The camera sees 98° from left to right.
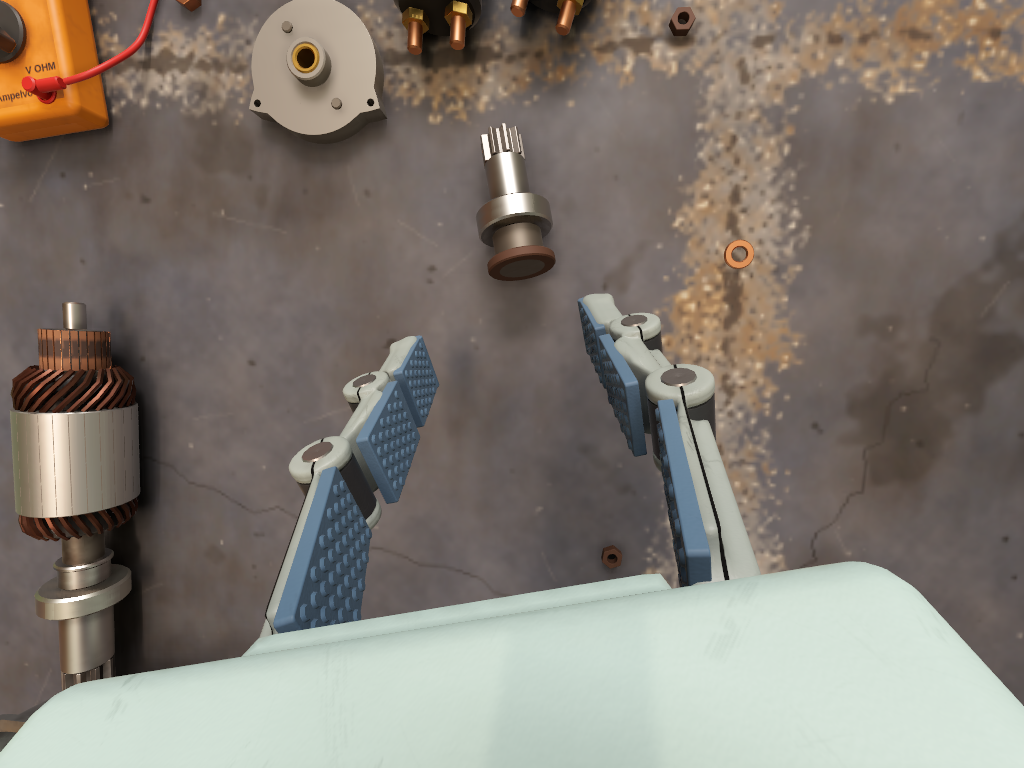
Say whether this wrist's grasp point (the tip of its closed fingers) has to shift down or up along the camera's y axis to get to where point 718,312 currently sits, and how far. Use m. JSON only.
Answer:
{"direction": "up", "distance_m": 0.033}

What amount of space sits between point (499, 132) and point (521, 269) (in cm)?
7.3

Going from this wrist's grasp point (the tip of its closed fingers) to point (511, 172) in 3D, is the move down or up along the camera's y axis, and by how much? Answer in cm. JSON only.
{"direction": "up", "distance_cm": 10.2}

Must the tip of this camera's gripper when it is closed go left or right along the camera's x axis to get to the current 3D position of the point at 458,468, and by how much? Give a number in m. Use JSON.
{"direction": "left", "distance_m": 0.030}

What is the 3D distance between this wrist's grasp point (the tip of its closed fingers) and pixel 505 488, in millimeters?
128

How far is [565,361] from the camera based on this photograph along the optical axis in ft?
0.870

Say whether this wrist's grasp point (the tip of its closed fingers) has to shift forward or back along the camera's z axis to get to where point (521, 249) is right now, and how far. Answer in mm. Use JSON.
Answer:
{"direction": "forward", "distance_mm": 50}

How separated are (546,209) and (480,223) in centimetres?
3.4

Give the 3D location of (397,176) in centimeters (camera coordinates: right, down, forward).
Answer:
(-6.7, -12.1, 26.3)

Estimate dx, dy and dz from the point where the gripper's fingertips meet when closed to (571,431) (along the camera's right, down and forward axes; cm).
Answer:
(3.8, 3.6, 9.9)

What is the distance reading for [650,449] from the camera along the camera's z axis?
26.6 centimetres

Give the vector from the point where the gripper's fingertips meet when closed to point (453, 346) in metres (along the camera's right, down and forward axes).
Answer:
(-0.032, -0.015, 0.100)

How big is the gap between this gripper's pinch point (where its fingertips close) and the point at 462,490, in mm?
134

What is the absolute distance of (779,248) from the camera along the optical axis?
249 millimetres

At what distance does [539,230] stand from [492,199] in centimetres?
2.9

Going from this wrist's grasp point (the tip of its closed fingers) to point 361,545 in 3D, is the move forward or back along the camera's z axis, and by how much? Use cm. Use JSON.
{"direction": "back", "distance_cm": 5.8}

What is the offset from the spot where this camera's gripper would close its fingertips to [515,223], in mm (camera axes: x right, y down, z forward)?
(5, -73, 56)

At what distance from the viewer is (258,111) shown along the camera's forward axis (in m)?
0.254

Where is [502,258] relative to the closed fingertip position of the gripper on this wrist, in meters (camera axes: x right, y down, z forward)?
(-0.002, -0.055, 0.052)

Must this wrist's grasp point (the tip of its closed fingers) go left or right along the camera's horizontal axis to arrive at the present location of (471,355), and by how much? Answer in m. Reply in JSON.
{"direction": "left", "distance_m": 0.022}
